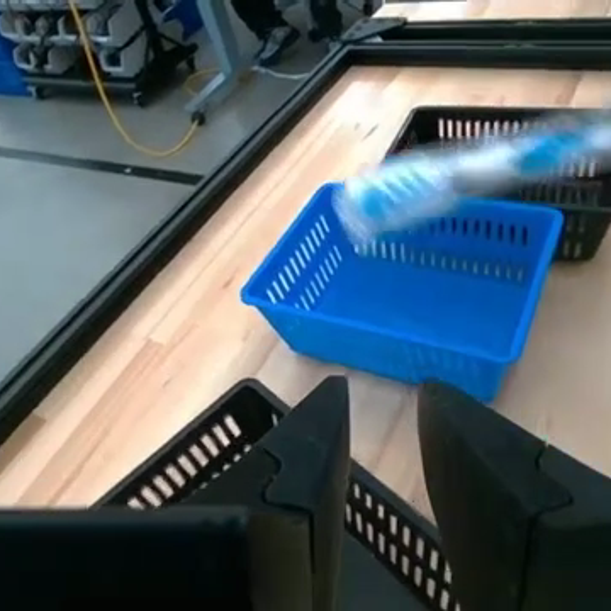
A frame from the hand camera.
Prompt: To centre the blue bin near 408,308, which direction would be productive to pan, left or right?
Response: right

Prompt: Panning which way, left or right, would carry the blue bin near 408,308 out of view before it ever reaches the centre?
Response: left

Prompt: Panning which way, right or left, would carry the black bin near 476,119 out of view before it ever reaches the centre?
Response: left

